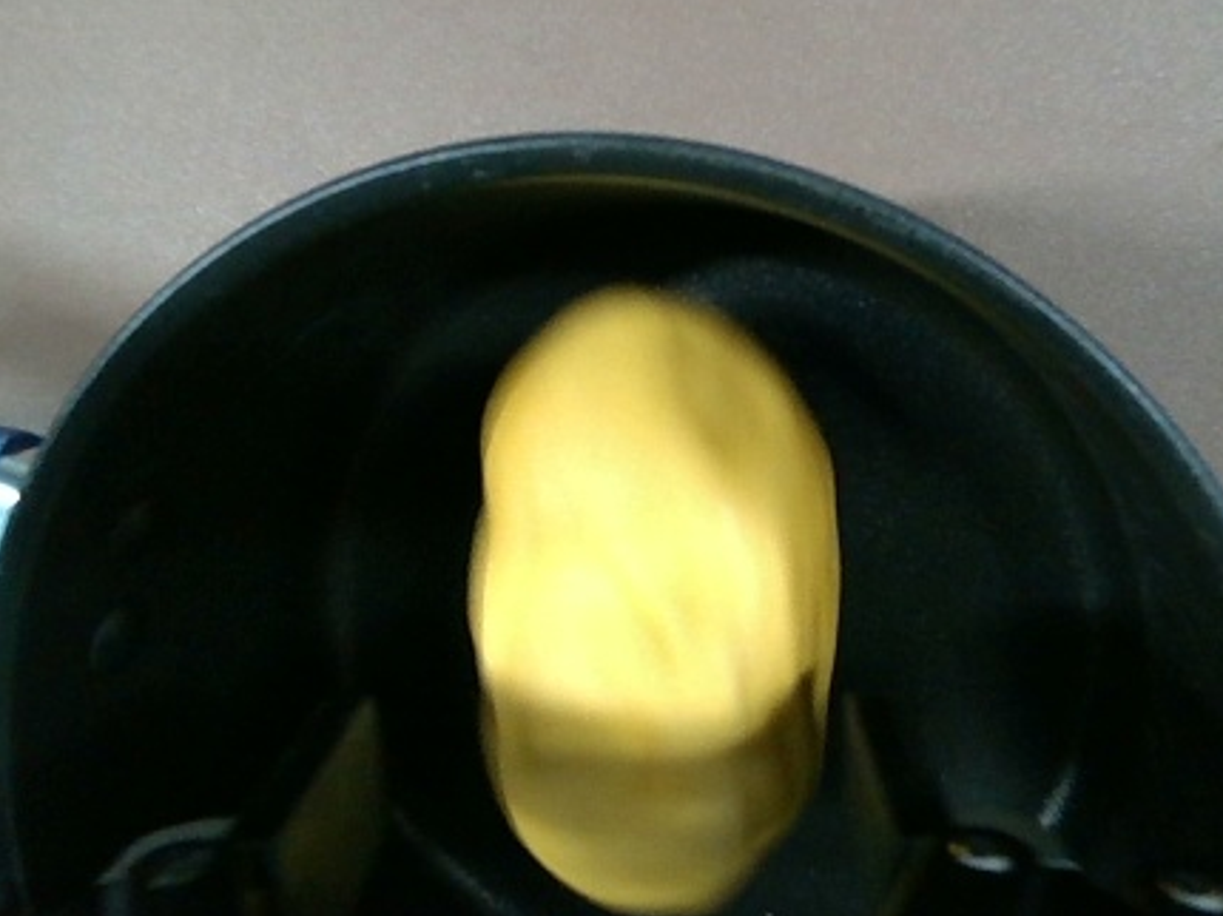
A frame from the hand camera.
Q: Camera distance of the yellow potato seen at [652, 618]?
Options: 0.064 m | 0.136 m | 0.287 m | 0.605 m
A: 0.136 m
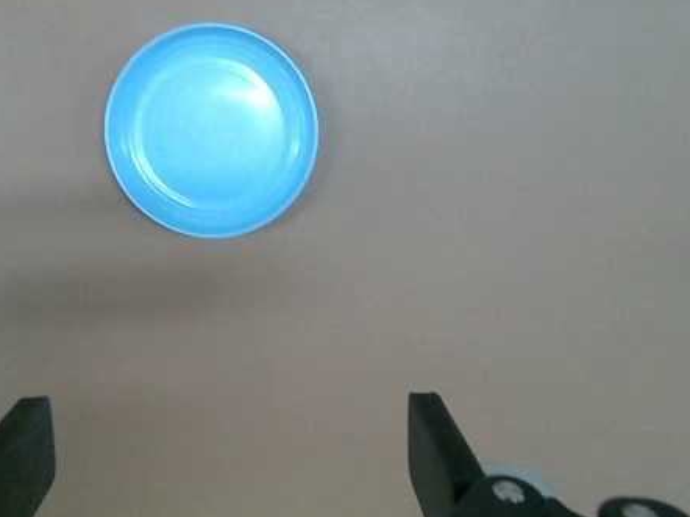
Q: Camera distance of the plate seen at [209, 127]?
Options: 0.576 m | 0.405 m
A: 0.576 m
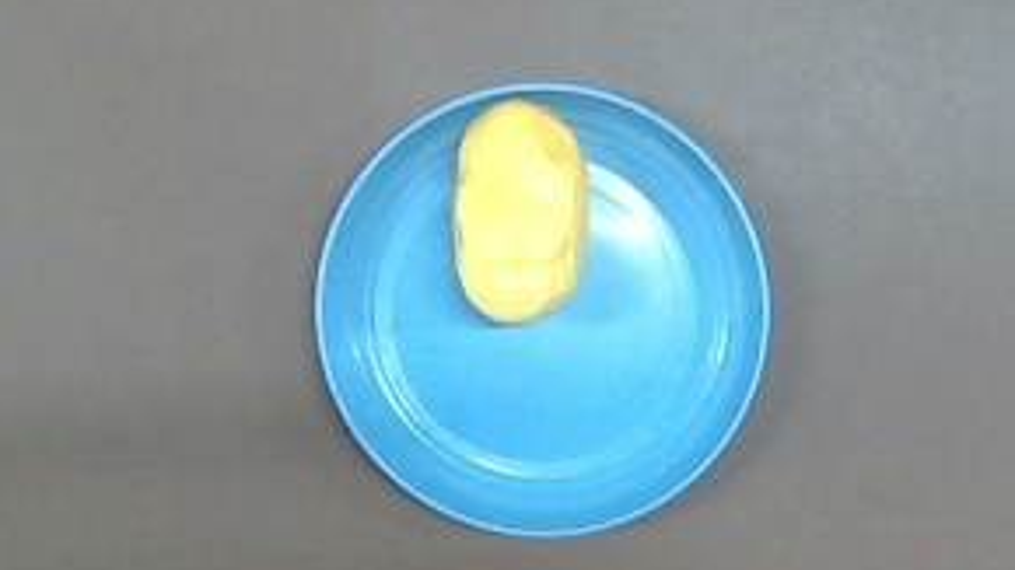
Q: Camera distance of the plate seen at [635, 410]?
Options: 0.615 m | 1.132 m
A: 0.615 m
